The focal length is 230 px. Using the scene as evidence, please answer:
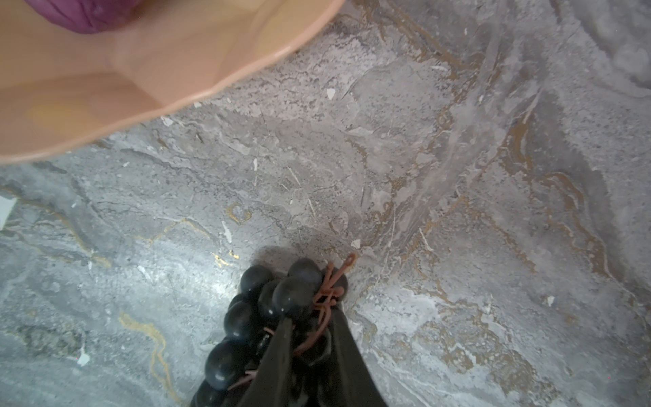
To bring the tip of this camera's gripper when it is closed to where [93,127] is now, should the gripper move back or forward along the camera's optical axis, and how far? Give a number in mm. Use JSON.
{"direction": "back", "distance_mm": 24}

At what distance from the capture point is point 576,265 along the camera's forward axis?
0.508ft

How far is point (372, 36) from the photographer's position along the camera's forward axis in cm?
13.0

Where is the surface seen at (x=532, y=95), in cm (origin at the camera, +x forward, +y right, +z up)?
(14.0, 13.8, 5.9)

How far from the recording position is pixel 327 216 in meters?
0.14

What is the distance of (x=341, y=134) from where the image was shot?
0.14 meters

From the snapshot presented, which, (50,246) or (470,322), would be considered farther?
(470,322)

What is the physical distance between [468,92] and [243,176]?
143 millimetres

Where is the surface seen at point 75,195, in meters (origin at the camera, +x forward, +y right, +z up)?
(0.131, -0.135, 0.002)

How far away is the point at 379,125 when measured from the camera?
0.14m

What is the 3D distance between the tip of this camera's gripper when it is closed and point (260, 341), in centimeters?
2.8

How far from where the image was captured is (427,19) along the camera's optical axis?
13.1 cm

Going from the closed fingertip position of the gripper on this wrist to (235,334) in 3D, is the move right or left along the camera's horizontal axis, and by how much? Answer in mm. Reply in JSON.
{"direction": "left", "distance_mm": 33}

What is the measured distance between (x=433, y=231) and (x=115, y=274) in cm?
19.8

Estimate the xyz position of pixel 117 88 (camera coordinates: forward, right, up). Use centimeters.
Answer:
(8.8, -7.4, 4.0)

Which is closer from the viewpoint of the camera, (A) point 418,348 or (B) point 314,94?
(B) point 314,94

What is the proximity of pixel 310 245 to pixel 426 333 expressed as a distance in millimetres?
98

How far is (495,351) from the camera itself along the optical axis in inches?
6.24

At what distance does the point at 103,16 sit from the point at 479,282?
0.24 m

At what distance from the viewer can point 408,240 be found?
0.478ft

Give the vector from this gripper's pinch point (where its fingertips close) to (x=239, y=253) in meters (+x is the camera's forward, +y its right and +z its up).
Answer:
(0.046, -0.042, 0.019)

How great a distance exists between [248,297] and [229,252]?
0.107ft

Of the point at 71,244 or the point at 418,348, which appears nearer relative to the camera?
the point at 71,244

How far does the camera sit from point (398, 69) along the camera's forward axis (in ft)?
0.44

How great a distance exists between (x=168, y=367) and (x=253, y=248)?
0.303 feet
